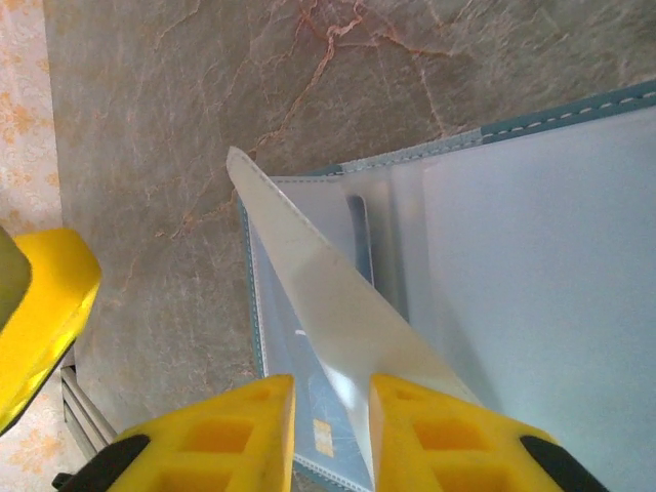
> Looking at this photo, what's the depth of the surface at column 557, row 264? Answer in cm. Use a full sentence.
The surface at column 557, row 264 is at a depth of 8.2 cm.
> The surface at column 50, row 156 and the surface at column 48, row 171: distance? Answer in cm. Use a full sentence.
The real-world distance between the surface at column 50, row 156 and the surface at column 48, row 171 is approximately 2.0 cm.
> distance camera the surface at column 415, row 150
Answer in cm. Use a full sentence.
Along the camera's viewing axis, the surface at column 415, row 150 is 10.5 cm out.
> Pick the nearer of the surface at column 173, row 112 and the surface at column 419, row 319. Use a full sentence.
The surface at column 173, row 112 and the surface at column 419, row 319 differ in depth, and the closer of them is the surface at column 419, row 319.
> Give an estimate of the distance between the surface at column 319, row 100 and the surface at column 173, row 112. Answer in cm. Use a full sentence.
The Euclidean distance from the surface at column 319, row 100 to the surface at column 173, row 112 measures 11.6 cm.
> Tell me the distance from the viewpoint to the surface at column 48, row 171. Answer in cm. Use a full sentence.
Relative to the camera, the surface at column 48, row 171 sits at a depth of 51.0 cm.
> Estimate the distance from the camera to the surface at column 319, row 100. Answer in cm. Use a full sentence.
Looking through the camera, the surface at column 319, row 100 is about 13.0 cm away.
> Please verify whether the lens is less than 70 cm from the surface at column 50, row 156. (Y/N)
Y
